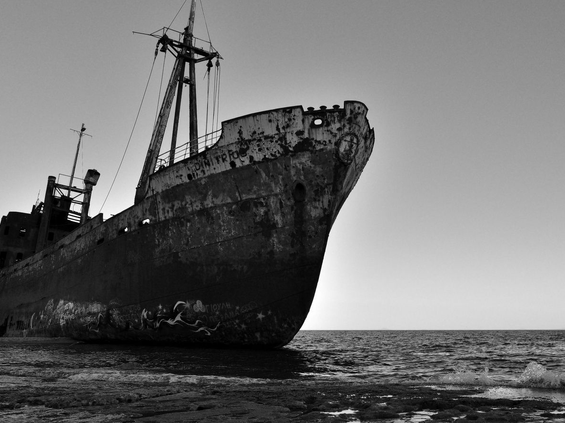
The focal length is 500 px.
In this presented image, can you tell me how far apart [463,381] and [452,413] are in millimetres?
3543

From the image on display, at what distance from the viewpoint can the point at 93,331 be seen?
1792 cm

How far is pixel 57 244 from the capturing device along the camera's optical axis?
21.6m

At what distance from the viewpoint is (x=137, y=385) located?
6296 millimetres

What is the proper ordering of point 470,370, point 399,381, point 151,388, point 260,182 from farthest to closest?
point 260,182
point 470,370
point 399,381
point 151,388

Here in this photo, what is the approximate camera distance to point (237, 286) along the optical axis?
14001mm

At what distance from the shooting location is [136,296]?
15.9 metres

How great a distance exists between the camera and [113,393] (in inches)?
207

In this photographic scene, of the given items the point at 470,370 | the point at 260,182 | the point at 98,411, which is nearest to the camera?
the point at 98,411

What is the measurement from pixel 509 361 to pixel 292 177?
8888 millimetres

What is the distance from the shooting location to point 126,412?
4270 mm

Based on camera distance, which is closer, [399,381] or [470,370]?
[399,381]

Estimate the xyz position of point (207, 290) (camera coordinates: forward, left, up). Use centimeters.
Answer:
(1430, 216, -227)

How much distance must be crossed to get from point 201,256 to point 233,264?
107 centimetres

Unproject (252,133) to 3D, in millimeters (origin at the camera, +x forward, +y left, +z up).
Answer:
(14047, 877, 2215)

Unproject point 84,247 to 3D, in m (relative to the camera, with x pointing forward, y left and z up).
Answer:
(19.03, 7.68, -1.41)

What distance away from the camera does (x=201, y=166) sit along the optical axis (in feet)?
47.9

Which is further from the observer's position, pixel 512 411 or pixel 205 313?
pixel 205 313

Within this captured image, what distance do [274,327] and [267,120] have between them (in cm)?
577

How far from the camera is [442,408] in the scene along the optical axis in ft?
15.7

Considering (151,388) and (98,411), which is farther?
(151,388)

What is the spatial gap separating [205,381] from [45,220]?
83.8 feet

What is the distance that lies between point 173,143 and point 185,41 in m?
4.54
